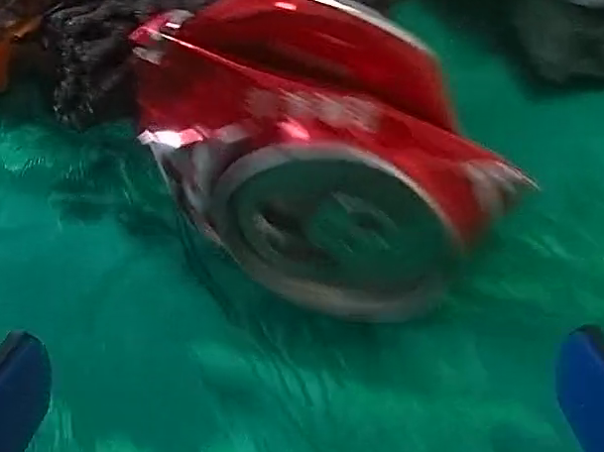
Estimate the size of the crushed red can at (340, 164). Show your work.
Real size: about 8.4 cm
Edges: (179, 10), (453, 271)
Apparent size = sqrt((453 - 179)^2 + (271 - 10)^2) = 378 px
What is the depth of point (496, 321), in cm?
14.2
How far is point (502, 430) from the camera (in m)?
0.124
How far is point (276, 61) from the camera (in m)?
0.132
